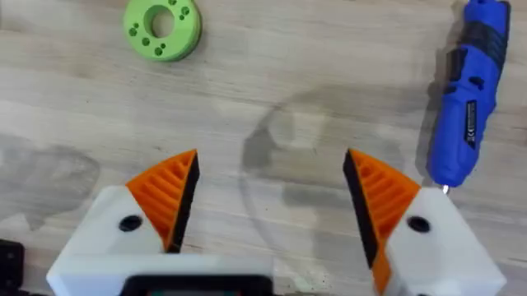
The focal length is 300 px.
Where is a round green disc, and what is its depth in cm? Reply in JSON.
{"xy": [169, 48], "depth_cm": 35.7}
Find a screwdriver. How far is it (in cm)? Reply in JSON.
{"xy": [476, 57], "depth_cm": 31.7}
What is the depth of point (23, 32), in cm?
39.0
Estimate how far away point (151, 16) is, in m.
0.366
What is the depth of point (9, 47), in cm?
39.3
